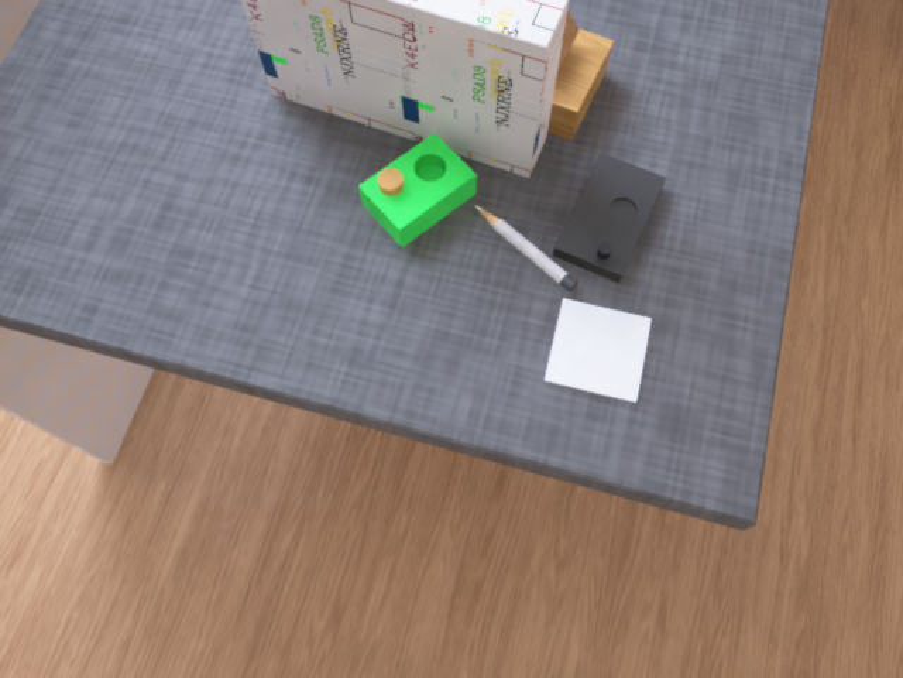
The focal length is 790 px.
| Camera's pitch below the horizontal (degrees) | 68 |
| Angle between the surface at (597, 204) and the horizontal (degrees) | 0 |
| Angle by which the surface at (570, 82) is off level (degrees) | 0 |
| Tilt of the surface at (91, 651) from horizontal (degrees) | 0 |
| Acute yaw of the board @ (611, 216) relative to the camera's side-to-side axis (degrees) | 64 |
